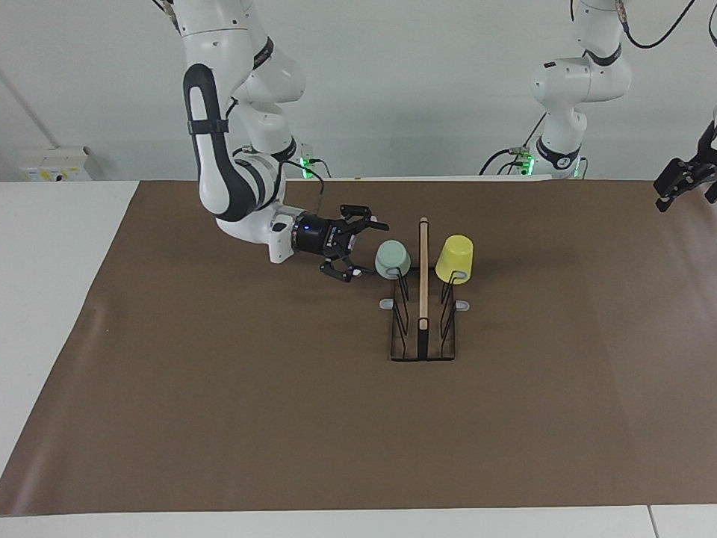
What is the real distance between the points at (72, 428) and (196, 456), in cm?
24.7
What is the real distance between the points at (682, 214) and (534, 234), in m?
0.40
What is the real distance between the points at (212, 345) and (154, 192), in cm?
51.4
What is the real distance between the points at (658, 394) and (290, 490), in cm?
71.8
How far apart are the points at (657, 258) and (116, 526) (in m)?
1.22
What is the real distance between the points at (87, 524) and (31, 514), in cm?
9.6
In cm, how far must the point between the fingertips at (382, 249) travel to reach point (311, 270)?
26.0
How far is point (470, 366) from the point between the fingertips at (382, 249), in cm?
30.0
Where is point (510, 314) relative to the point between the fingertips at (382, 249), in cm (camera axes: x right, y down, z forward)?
27.4, 13.7, 12.8
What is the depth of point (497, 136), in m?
1.92
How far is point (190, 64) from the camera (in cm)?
75.2
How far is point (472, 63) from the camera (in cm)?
163.9
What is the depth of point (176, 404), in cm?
88.4
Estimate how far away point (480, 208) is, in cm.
119.9
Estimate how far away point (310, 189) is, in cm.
122.2
